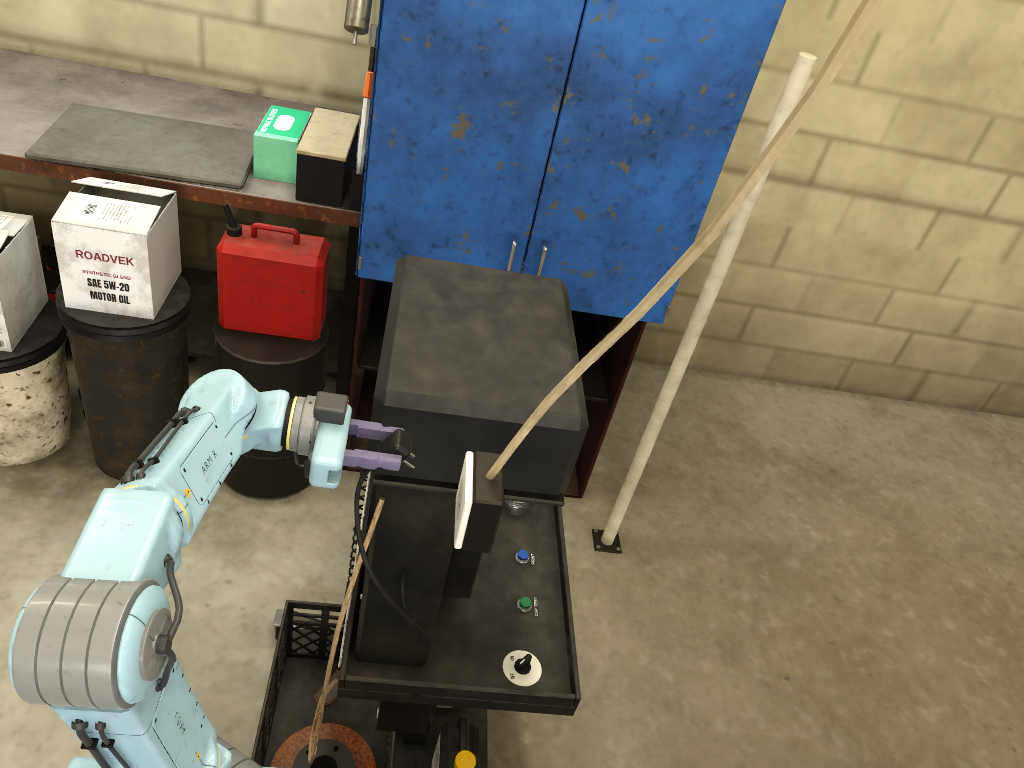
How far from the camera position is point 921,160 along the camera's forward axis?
3221mm

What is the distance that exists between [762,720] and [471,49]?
6.823ft

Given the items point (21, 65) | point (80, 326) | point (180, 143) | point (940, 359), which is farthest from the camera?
point (940, 359)

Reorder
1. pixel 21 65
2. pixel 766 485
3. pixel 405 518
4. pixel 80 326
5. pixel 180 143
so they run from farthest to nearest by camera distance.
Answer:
pixel 766 485 > pixel 21 65 > pixel 180 143 > pixel 80 326 > pixel 405 518

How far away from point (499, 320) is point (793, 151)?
2.425 metres

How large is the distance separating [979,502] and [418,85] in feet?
9.934

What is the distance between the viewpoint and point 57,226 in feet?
6.923

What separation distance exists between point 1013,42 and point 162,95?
121.61 inches

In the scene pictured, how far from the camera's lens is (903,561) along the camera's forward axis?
310.6cm

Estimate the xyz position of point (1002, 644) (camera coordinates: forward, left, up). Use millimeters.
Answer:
(2872, -1764, -937)

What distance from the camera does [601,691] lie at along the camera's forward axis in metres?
2.403

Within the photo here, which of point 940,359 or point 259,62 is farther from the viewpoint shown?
point 940,359

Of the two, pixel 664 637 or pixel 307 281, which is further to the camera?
pixel 664 637

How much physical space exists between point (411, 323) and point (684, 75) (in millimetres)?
1142

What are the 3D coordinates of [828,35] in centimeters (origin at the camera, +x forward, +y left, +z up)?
(290.9, -115.3, 126.9)

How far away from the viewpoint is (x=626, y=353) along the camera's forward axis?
265.0 cm

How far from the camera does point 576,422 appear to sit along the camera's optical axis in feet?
3.504

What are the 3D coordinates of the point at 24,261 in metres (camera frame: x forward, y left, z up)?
(2.381, 1.453, 0.365)

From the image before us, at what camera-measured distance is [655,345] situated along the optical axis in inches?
148.10

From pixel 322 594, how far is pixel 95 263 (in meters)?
1.162

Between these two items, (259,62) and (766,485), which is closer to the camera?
(259,62)

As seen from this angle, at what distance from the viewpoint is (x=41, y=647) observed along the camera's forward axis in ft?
1.943

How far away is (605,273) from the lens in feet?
7.373
